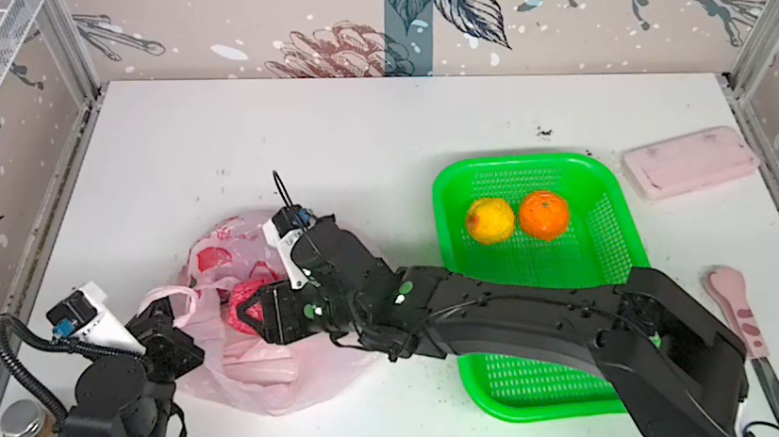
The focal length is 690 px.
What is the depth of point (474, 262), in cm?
99.6
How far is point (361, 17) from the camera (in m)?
1.20
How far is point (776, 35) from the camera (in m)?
1.19
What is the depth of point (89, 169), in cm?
115.1
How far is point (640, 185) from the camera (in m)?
1.08
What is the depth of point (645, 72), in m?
1.28
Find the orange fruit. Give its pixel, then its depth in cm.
(543, 214), 98.7 cm
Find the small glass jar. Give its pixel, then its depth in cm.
(28, 419), 75.0 cm
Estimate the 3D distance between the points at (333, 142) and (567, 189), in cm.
40.0
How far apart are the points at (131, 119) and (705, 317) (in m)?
0.97
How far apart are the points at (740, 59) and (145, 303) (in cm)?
109.7
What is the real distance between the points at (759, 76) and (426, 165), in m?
0.64
